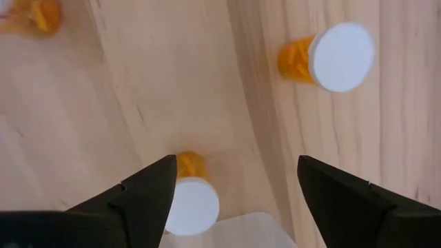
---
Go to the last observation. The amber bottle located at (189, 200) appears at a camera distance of 16 cm.
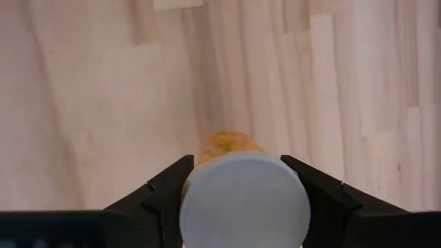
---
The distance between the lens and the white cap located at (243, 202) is 7 cm.
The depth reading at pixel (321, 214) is 7 cm.
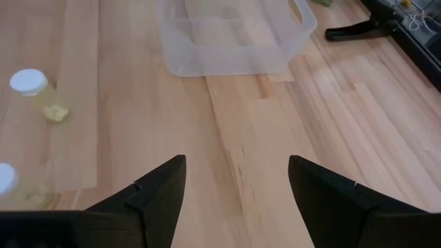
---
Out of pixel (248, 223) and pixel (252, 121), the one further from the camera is pixel (252, 121).
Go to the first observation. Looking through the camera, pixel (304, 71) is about 17 cm away.
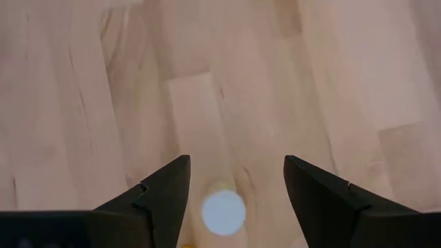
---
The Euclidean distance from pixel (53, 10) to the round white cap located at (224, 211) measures 23 cm.
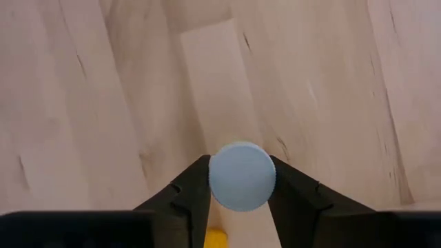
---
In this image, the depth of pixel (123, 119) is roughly 16 cm.
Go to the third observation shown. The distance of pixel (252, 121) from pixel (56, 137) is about 22 cm.
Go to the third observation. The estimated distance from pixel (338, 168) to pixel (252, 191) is 12 cm.
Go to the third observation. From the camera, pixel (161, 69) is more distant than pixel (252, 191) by 7 cm.
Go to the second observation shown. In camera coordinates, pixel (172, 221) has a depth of 7 cm.
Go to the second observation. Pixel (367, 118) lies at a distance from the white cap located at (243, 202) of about 22 cm.
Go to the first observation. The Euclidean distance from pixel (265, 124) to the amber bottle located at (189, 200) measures 11 cm.
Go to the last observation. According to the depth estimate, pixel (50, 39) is 16 cm from the camera.
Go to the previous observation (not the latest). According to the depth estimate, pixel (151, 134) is 20 cm from the camera.
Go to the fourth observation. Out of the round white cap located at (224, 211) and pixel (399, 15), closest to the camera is the round white cap located at (224, 211).
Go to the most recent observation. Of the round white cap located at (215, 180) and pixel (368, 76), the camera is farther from pixel (368, 76).
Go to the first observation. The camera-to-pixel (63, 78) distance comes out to 18 cm.
